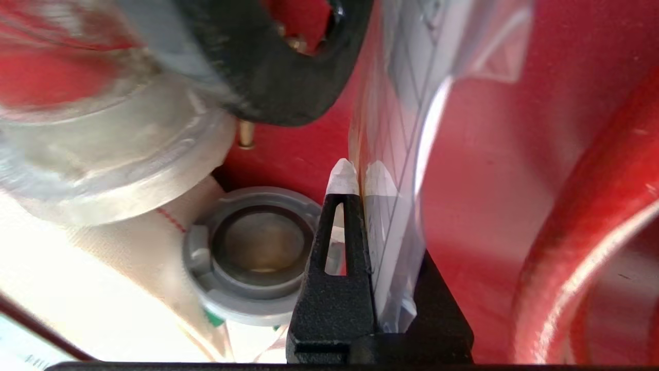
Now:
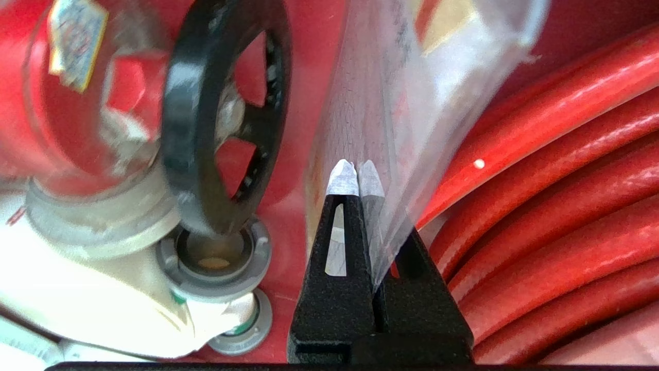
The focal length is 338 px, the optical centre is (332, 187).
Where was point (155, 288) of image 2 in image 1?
[180, 298]
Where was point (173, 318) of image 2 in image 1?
[206, 345]
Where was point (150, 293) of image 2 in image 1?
[171, 303]
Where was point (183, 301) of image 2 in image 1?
[221, 322]
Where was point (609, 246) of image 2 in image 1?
out of view
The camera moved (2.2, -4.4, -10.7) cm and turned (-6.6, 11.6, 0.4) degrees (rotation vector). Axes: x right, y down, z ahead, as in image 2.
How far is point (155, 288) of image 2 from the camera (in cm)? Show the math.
In image 1: (180, 298)
Lens distortion: small
Corrected for the turn = (180, 298) rotated by (6.6, -11.6, -0.4) degrees = (96, 268)
Disparity in x = 96 - 155 = -59 px
Pixels from centre = 96 - 332 = -236 px
Depth = (focal length * move right - pixels from centre * move ahead) / disparity = (338 * 2.2 - (-236) * (-10.7)) / (-59) = (743.6 - 2525.2) / (-59) = -1781.6 / (-59) = 30.2 cm
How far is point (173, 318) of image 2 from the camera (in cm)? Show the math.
In image 1: (206, 345)
Lens distortion: small
Corrected for the turn = (206, 345) rotated by (6.6, -11.6, -0.4) degrees = (130, 314)
Disparity in x = 130 - 173 = -43 px
Pixels from centre = 130 - 332 = -202 px
Depth = (focal length * move right - pixels from centre * move ahead) / disparity = (338 * 2.2 - (-202) * (-10.7)) / (-43) = (743.6 - 2161.4) / (-43) = -1417.8 / (-43) = 33.0 cm
